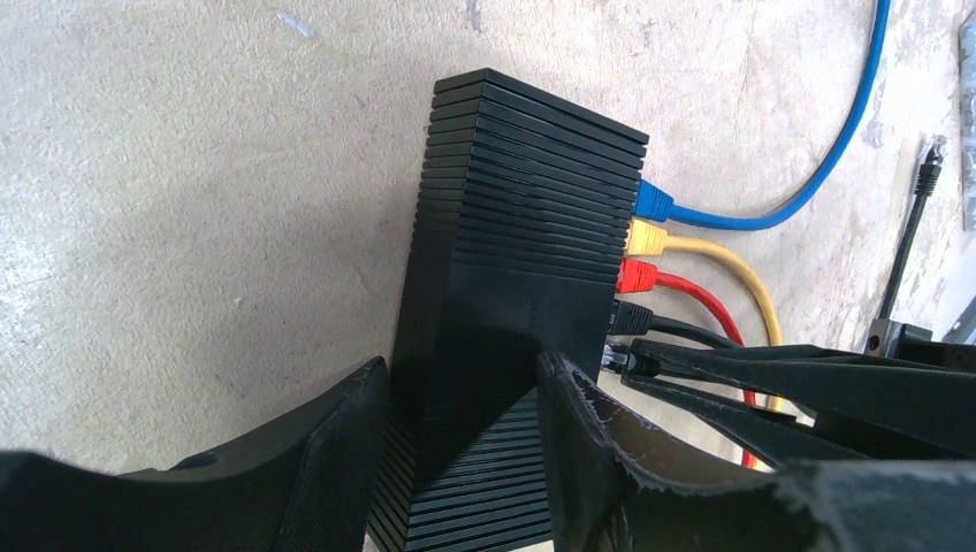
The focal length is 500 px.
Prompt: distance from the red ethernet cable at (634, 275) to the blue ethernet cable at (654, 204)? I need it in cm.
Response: 2.7 centimeters

